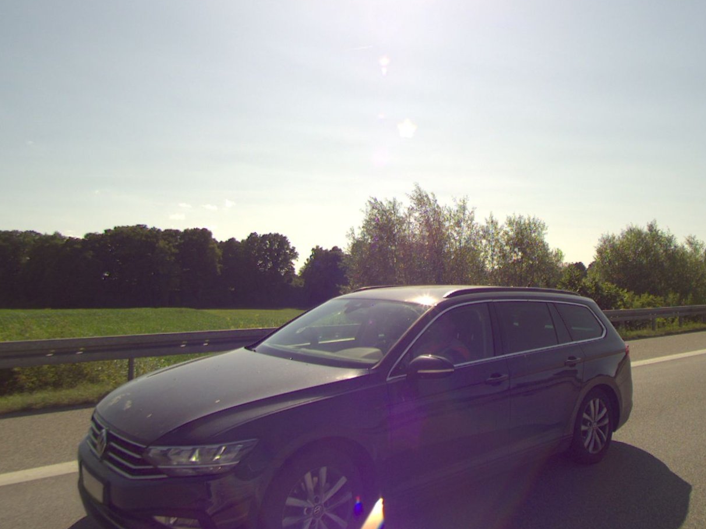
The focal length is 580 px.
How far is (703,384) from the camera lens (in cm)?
807

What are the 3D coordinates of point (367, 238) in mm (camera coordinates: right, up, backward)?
(554, 874, -20113)

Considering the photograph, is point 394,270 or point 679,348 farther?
point 394,270

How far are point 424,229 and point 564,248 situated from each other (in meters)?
10.1

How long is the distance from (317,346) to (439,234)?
17.4 meters

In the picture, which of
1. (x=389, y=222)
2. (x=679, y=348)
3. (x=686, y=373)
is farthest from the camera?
(x=389, y=222)

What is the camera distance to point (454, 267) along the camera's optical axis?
19.9m

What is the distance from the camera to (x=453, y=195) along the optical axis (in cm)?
2171

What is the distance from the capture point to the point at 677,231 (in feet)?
100

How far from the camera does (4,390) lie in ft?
31.4

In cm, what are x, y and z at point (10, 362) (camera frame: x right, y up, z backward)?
(-397, -110, -684)

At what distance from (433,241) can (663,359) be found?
36.8 feet

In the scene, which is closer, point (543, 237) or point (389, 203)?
point (389, 203)

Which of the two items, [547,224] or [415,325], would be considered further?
[547,224]

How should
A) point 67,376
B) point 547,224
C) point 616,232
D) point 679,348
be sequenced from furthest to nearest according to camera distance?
point 616,232 > point 547,224 > point 679,348 > point 67,376

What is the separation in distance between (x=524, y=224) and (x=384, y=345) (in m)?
19.2

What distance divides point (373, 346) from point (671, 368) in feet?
23.1

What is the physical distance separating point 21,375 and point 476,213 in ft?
54.2

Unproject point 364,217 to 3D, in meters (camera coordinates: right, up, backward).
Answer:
(0.44, 1.59, -20.31)

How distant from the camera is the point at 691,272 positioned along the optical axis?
29717mm

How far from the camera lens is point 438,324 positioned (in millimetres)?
5182

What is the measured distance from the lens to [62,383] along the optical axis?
9774 millimetres

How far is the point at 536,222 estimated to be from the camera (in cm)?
2513
